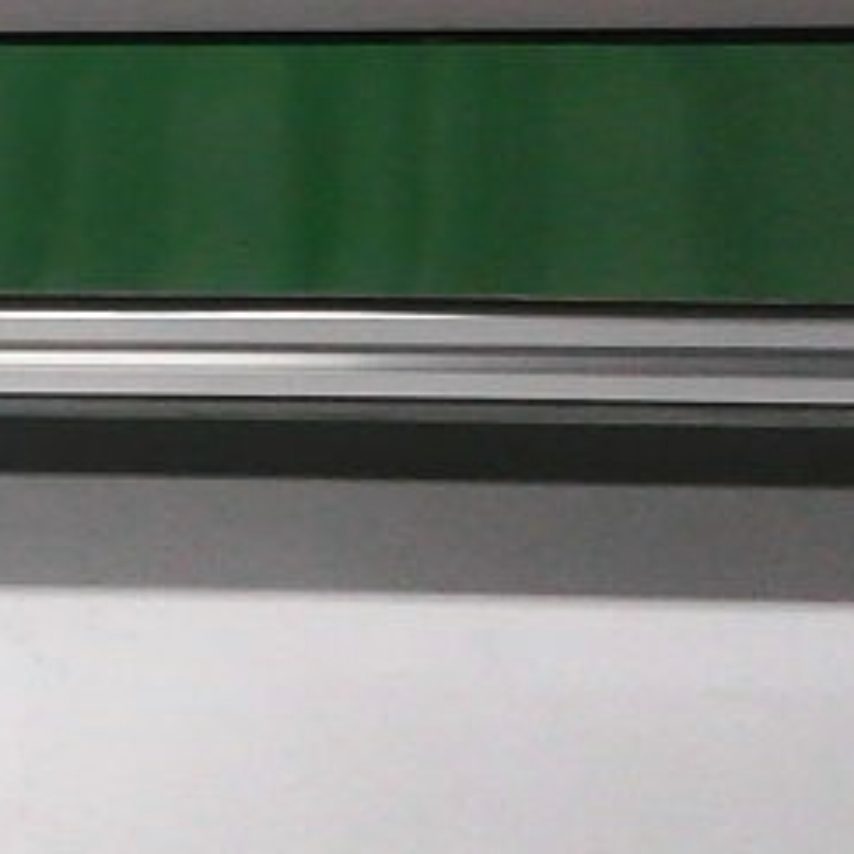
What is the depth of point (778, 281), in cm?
35.6
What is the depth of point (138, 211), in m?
0.40
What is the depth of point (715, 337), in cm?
35.6
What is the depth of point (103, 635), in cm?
36.5
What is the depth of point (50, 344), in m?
0.37
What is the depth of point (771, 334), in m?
0.36
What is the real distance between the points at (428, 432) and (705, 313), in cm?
9.9
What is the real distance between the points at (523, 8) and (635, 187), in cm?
29.8
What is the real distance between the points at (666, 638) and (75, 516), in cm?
13.5
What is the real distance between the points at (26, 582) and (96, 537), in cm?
2.1
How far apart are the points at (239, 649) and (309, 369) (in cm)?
6.0
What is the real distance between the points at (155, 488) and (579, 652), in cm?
10.9
